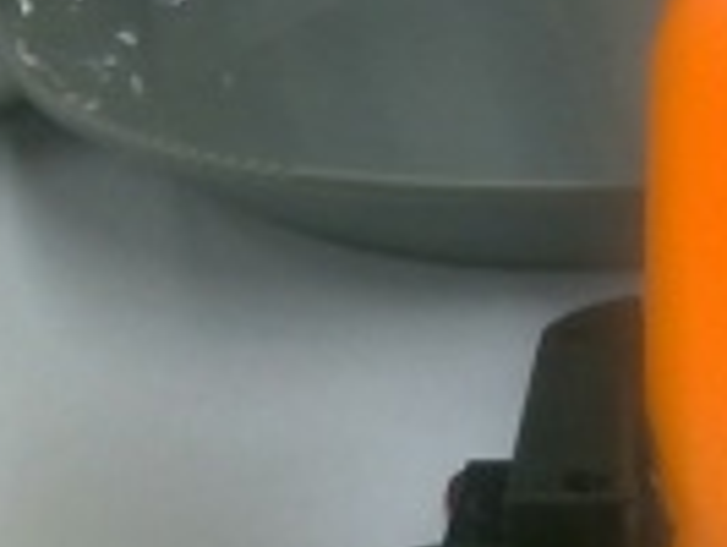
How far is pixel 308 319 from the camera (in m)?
0.208

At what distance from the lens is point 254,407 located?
0.196m

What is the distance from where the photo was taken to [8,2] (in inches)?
9.57

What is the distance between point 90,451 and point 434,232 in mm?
63

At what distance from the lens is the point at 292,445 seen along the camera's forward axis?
18.8cm

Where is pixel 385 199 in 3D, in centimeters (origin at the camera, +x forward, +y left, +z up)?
(19.2, -0.4, 1.2)

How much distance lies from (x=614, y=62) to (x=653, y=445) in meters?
0.168

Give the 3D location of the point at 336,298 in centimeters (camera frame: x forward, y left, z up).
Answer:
(21.1, 0.4, -0.4)

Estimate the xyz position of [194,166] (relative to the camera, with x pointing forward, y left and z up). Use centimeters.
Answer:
(19.7, 2.5, 1.6)

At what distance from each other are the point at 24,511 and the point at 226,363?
0.037 meters

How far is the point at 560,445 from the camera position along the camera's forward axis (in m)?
0.081

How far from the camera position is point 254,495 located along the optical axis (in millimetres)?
182

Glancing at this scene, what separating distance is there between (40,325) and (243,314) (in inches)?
1.40

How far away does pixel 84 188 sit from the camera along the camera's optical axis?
250 millimetres

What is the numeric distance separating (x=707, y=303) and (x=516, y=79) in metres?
0.162

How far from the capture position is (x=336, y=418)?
0.190 meters

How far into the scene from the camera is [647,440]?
0.085 m
